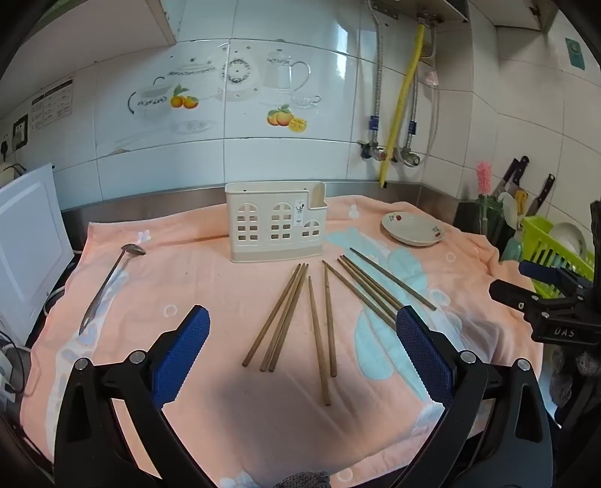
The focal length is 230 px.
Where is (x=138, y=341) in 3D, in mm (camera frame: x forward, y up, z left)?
(240, -136, 228)

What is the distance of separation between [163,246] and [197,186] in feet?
0.527

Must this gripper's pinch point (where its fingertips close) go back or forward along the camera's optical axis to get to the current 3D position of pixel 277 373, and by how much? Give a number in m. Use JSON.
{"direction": "forward", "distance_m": 0.111}

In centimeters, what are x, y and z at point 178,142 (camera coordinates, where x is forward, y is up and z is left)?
(42.5, 22.3, 27.5)

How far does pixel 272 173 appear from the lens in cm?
54.8

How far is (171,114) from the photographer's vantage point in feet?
1.268

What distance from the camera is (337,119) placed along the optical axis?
53.3 centimetres

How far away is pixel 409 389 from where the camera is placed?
0.220m

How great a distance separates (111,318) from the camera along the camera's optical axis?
25.2cm

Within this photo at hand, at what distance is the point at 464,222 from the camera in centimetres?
60.9

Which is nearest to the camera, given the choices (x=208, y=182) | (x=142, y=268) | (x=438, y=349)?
(x=438, y=349)

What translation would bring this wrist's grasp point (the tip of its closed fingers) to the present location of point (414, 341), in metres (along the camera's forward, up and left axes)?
(-0.045, -0.008, -0.049)

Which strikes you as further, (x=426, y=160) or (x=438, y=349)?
(x=426, y=160)

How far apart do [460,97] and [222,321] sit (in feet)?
2.774

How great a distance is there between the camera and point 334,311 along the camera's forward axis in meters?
0.343

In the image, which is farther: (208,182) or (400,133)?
(400,133)

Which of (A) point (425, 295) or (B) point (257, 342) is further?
(A) point (425, 295)

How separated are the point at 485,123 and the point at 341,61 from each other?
0.505 m

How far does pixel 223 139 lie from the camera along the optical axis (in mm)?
464

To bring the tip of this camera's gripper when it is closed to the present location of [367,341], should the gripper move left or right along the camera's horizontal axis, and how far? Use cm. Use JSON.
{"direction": "right", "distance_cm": 9.1}

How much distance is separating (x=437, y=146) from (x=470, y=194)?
198 mm

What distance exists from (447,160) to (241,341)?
751 mm

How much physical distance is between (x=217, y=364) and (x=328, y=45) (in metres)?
0.684

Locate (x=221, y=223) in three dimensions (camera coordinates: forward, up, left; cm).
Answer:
(50.1, 4.3, 18.5)

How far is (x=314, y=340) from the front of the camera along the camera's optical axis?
0.292 m

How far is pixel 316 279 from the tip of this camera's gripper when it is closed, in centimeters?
28.4

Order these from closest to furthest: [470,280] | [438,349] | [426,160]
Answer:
[438,349], [470,280], [426,160]
